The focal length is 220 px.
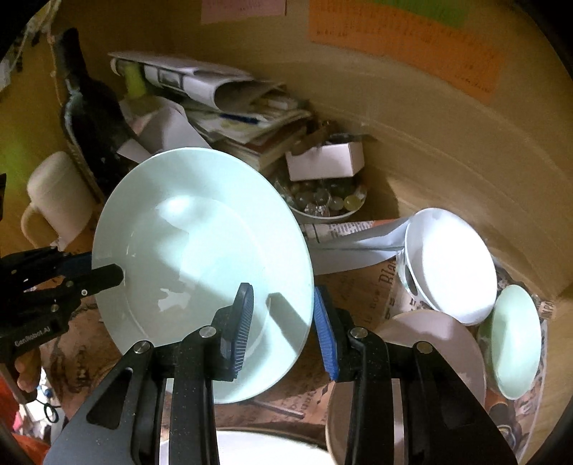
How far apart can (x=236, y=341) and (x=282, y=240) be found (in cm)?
6.5

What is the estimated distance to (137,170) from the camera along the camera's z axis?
5.15 inches

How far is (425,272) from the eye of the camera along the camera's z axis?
0.252 m

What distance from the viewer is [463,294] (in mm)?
206

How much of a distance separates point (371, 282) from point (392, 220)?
0.084 meters

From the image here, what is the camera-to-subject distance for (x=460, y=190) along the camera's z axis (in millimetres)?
218

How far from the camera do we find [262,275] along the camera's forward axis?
13.2 cm

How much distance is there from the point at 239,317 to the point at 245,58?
0.358m

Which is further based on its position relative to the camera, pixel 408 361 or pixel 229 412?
pixel 229 412

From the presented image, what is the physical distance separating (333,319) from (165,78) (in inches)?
11.59

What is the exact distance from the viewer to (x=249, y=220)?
135 millimetres

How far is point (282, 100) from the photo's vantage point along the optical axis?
25.3cm

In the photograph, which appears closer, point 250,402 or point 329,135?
point 250,402

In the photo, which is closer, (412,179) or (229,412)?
(229,412)

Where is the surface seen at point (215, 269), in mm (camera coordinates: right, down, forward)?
(-42, 21, 137)

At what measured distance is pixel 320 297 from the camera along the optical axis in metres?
0.104

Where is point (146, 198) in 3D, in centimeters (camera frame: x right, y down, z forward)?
(-9.7, -2.8, 13.8)

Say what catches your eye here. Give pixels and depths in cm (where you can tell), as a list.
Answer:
- pinkish plate (454, 350)
- small green plate (516, 340)
- white bowl (451, 261): 24.5 cm
